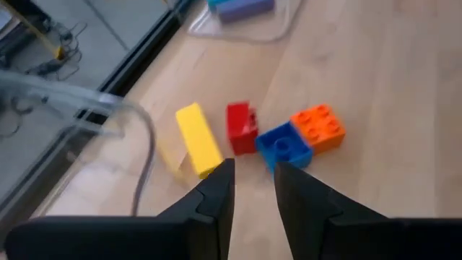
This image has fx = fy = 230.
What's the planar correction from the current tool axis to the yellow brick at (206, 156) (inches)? left 1.3, down 1.1
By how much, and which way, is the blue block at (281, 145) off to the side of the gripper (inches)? right 1.1
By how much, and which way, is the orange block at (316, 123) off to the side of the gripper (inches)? right 2.2
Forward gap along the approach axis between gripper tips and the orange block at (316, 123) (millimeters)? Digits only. 78
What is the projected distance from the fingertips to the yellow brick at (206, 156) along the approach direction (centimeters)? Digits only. 7.7
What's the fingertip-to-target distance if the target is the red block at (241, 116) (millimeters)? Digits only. 83
